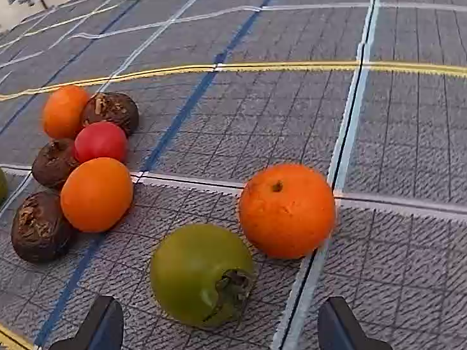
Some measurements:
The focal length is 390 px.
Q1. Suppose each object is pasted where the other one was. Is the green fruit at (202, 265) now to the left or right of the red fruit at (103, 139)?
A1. left

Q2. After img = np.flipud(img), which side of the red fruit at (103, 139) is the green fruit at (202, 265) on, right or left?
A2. right

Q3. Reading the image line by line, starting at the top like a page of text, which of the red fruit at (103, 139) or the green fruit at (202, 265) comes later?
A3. the green fruit

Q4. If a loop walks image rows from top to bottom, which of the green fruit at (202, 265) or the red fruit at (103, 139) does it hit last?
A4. the green fruit

